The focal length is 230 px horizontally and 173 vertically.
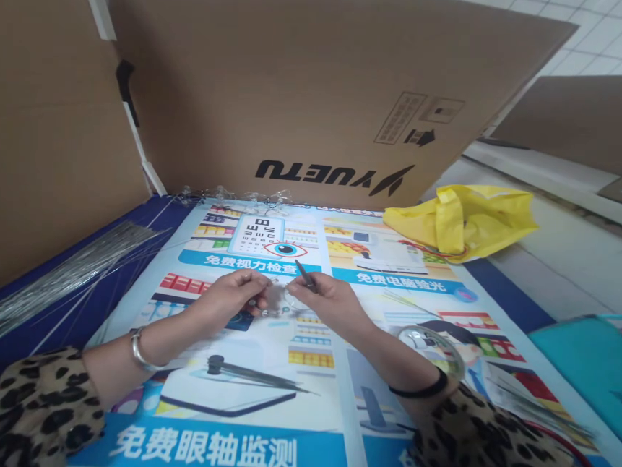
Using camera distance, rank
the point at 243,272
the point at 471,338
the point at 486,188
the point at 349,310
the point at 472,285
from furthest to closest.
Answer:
the point at 486,188
the point at 472,285
the point at 471,338
the point at 243,272
the point at 349,310

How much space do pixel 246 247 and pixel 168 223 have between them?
0.589 ft

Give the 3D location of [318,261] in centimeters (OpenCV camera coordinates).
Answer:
(1.0, 7.0, 43.7)

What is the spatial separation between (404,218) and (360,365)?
0.426m

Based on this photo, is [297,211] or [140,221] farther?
[297,211]

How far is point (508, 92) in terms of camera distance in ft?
1.540

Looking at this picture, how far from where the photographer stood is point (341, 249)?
0.487 m

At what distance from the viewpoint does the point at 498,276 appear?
0.546m

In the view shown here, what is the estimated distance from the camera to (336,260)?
453mm

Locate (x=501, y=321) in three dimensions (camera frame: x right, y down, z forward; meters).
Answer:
(0.297, 0.187, 0.425)

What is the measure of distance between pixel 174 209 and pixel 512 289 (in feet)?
2.363

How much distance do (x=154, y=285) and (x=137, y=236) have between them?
0.482 feet

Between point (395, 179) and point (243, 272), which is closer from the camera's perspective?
point (243, 272)

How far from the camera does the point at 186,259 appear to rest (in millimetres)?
359

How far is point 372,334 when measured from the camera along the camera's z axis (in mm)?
262

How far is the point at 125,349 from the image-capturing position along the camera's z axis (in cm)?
18.2

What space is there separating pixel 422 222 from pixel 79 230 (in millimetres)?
671

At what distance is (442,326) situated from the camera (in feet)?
1.253

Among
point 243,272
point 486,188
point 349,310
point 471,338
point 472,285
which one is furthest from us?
point 486,188

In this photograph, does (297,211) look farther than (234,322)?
Yes

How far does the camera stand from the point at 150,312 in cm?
26.9

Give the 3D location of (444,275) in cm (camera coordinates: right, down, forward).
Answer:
(25.1, 10.9, 49.5)

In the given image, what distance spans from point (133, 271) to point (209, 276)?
11.6cm
